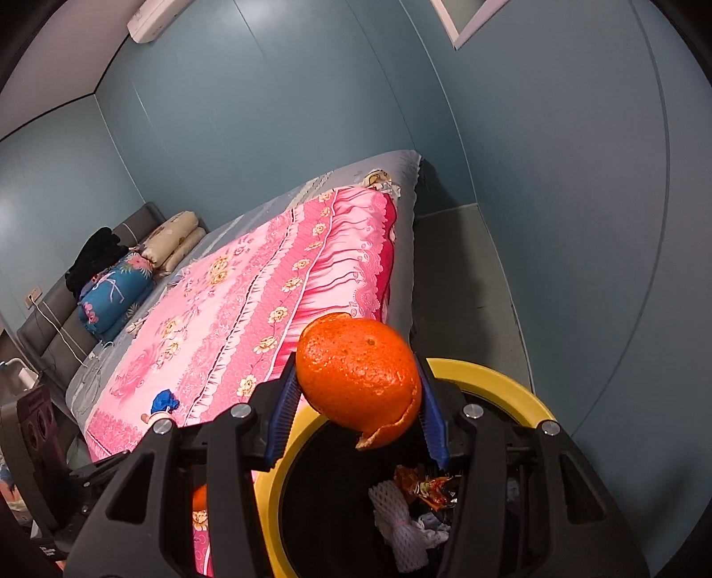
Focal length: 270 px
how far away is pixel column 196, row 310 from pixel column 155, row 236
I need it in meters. 1.42
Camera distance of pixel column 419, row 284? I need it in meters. 1.22
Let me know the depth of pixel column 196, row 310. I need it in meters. 0.80
